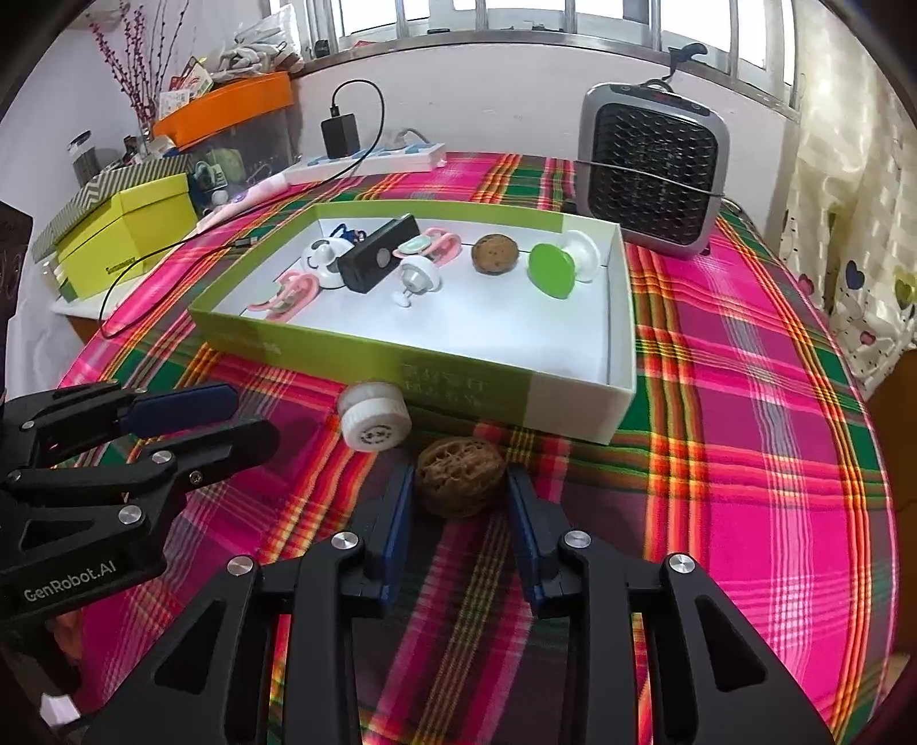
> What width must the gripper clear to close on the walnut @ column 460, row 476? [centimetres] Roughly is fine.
3 cm
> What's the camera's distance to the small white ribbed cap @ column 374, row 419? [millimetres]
124 mm
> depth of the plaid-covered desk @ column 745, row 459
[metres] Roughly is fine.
0.12 m
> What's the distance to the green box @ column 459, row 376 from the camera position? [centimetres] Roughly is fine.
13 cm
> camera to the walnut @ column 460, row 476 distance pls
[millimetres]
106 mm
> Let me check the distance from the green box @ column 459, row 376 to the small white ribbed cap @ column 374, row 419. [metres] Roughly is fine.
0.03 m
